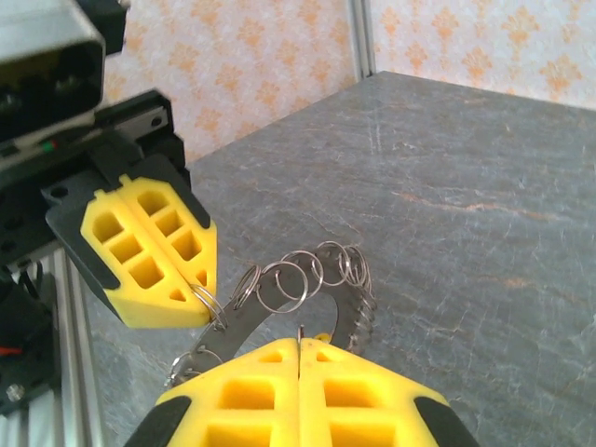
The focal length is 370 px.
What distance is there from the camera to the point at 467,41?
25.11 inches

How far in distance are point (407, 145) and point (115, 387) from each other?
1.569 feet

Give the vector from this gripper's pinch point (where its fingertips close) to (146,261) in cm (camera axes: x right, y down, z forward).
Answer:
(-6.1, -1.9, 4.8)

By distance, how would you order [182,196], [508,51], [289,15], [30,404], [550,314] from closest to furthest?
[182,196], [550,314], [30,404], [508,51], [289,15]

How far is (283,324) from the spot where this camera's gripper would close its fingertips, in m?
0.27

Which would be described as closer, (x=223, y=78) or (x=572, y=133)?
(x=572, y=133)

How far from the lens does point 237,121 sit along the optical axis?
77.8cm

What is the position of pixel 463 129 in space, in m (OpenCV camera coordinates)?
(0.244, -0.137, 0.548)

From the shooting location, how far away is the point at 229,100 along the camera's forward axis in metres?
0.75

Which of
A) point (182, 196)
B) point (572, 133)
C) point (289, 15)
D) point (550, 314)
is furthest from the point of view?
point (289, 15)

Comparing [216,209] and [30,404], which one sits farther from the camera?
[216,209]

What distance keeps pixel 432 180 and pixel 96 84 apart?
16.49 inches

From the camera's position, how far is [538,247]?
0.35 metres

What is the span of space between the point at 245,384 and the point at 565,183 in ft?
1.52

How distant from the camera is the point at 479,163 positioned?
474 mm

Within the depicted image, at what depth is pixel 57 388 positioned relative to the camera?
0.35 m

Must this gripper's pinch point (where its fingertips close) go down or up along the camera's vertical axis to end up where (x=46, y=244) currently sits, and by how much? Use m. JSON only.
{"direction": "up", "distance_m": 0.024}

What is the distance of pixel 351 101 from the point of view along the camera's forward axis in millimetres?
730

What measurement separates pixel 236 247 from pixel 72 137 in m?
0.31

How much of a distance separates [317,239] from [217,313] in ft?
0.95

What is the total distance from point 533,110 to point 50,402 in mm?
711

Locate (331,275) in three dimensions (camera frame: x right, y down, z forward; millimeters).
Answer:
(14, 26, 174)

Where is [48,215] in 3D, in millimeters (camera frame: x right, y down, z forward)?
(-94, -2, 134)

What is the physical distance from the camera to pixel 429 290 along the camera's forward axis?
34.1cm

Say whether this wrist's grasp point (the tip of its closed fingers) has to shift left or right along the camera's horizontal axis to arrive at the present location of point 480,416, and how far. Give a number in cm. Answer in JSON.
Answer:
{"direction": "right", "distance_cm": 12.4}

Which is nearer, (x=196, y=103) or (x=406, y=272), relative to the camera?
(x=406, y=272)

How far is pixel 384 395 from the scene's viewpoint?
0.07 meters
